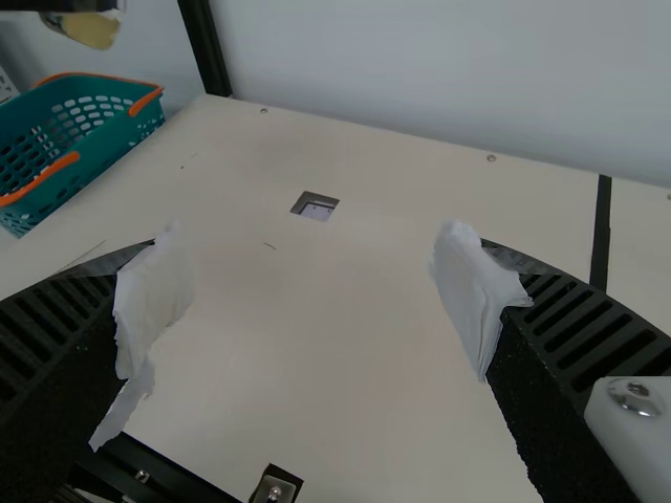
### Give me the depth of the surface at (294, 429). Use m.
0.424 m.

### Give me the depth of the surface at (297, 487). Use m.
0.389 m.

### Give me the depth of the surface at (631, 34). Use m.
0.530 m.

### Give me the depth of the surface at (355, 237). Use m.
0.584 m.

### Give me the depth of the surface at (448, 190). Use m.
0.630 m.

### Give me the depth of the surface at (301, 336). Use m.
0.491 m.

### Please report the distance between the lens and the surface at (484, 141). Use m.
0.720 m.

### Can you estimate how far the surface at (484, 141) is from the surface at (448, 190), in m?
0.161 m.

